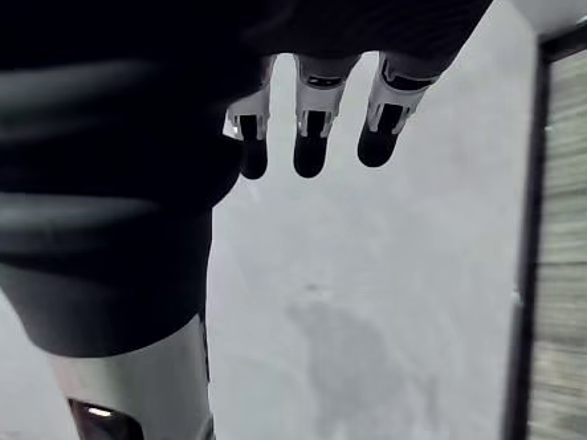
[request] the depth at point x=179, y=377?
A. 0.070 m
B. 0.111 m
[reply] A. 0.070 m
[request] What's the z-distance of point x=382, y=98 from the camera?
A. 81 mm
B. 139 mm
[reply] B. 139 mm
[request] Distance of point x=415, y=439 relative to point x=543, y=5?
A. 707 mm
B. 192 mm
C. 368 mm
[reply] A. 707 mm
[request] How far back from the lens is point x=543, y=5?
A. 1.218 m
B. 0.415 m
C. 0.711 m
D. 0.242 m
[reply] C. 0.711 m
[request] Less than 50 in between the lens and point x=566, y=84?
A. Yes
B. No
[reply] A. Yes
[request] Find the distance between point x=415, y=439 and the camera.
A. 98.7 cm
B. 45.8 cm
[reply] B. 45.8 cm
